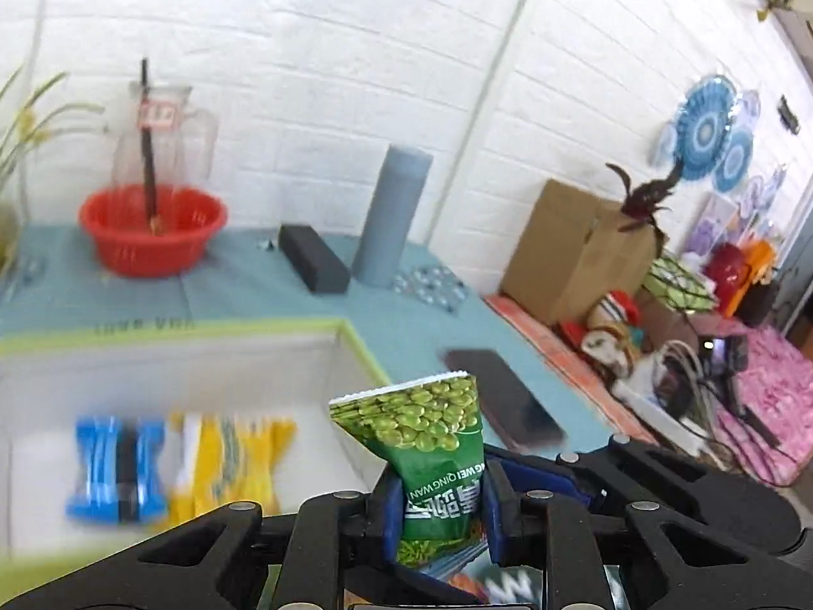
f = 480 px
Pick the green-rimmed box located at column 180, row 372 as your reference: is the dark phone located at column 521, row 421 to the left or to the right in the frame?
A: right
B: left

A

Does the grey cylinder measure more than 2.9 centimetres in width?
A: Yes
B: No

A

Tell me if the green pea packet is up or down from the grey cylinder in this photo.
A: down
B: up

A

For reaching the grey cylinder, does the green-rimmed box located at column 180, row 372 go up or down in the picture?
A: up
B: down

A

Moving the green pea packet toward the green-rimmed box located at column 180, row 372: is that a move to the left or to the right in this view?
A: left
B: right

A

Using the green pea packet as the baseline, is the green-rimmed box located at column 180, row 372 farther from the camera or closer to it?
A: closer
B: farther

B

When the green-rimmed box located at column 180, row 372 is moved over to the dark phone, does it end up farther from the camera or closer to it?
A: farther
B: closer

A

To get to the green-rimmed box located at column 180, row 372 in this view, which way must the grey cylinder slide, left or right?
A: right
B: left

B

